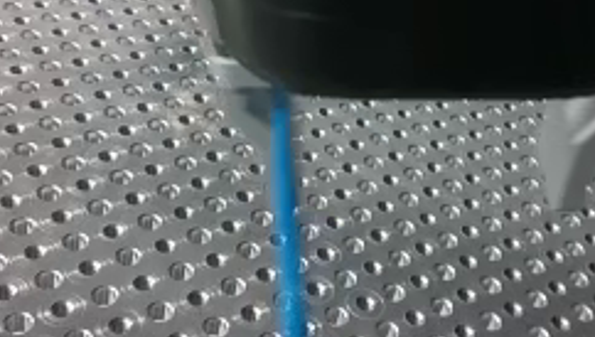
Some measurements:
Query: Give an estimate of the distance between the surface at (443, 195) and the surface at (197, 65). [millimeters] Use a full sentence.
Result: Measured in 3D, the distance from the surface at (443, 195) to the surface at (197, 65) is 147 mm.
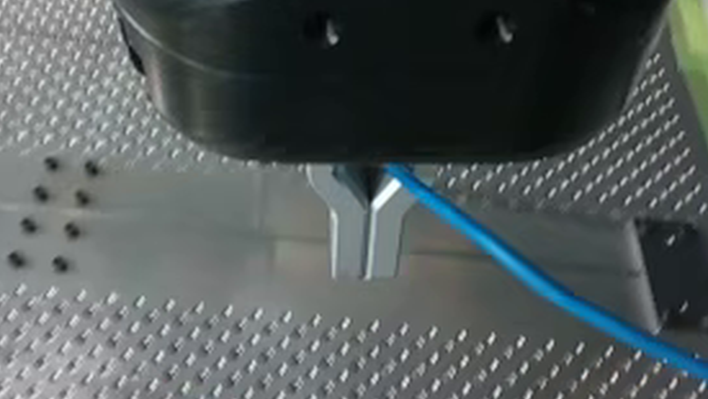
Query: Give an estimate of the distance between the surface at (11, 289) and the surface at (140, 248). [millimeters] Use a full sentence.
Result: Measured in 3D, the distance from the surface at (11, 289) to the surface at (140, 248) is 89 mm.
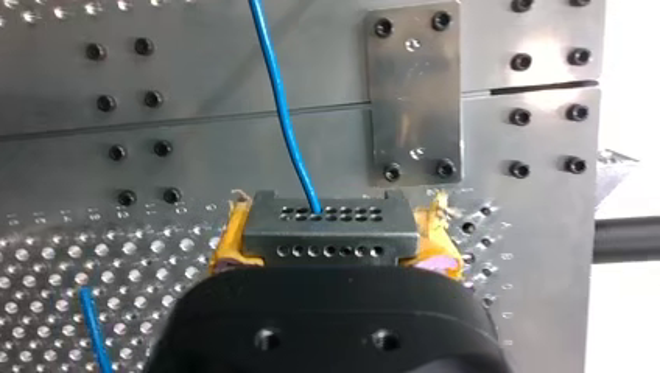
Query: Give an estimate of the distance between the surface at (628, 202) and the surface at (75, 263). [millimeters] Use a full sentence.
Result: Measured in 3D, the distance from the surface at (628, 202) to the surface at (75, 263) is 377 mm.
